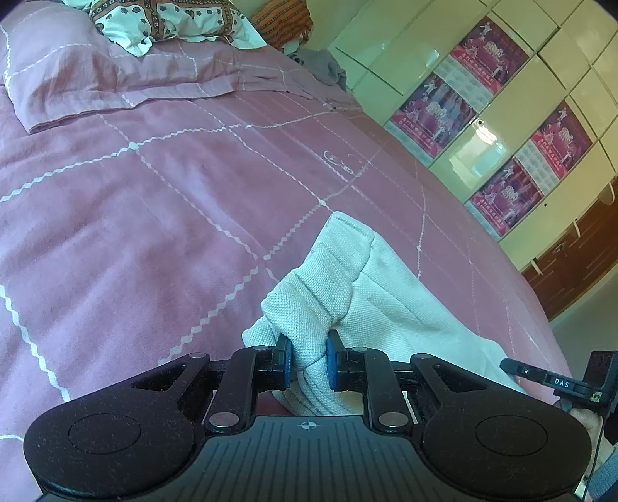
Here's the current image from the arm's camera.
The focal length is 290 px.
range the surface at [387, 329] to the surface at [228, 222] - 13.7cm
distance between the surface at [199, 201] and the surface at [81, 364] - 14.8cm
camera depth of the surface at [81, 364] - 9.2cm
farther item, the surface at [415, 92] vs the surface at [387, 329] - The surface at [415, 92]
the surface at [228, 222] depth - 21.2cm
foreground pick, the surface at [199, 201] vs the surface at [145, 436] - The surface at [145, 436]
